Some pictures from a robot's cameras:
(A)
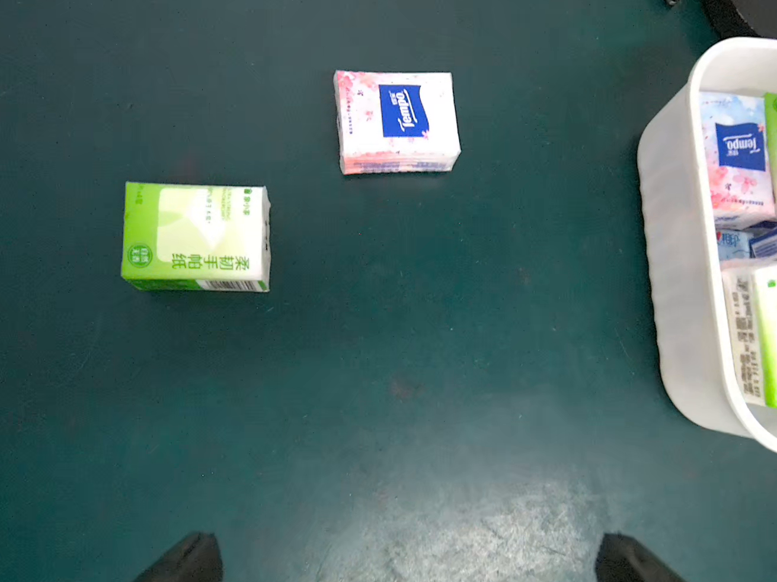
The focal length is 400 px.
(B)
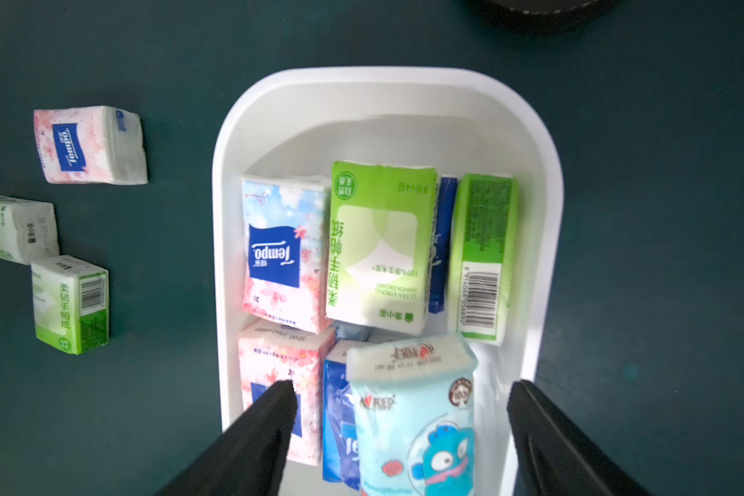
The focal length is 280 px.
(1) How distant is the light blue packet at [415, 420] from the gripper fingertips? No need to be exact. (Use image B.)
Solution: 3 centimeters.
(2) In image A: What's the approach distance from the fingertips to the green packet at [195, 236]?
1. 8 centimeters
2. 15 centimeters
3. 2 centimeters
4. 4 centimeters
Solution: 2.
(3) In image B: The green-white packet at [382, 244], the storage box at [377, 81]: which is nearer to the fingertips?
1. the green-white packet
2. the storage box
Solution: 1.
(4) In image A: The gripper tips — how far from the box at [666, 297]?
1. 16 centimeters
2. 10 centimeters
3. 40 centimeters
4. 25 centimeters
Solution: 4.
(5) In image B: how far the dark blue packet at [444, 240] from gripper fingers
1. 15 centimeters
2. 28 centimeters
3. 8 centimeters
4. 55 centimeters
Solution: 3.
